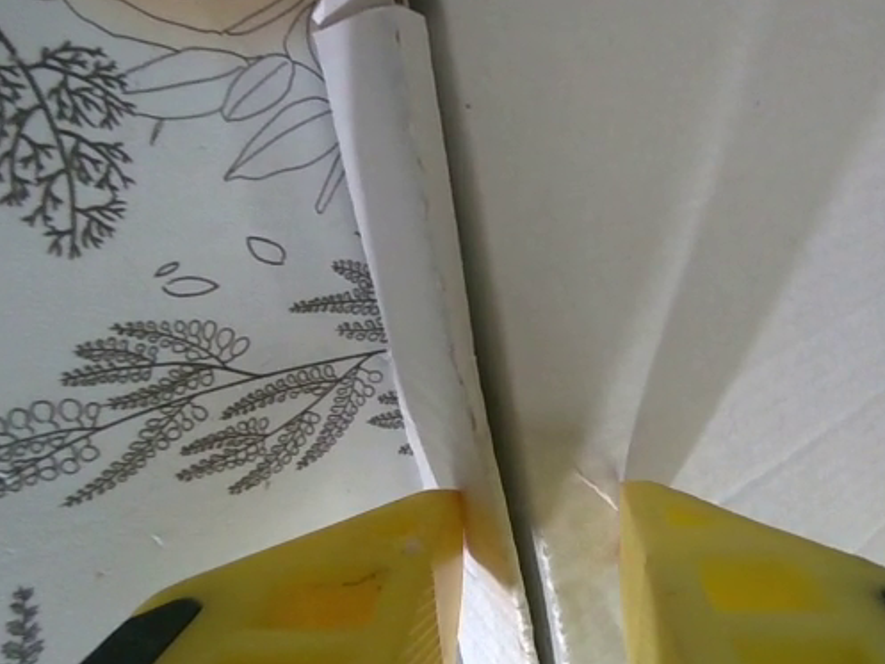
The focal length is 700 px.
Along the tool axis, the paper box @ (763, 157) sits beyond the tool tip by 4.3 cm.
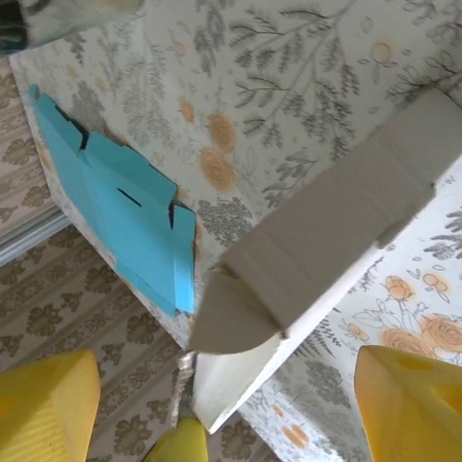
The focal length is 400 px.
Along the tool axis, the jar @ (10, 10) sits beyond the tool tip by 17.6 cm.
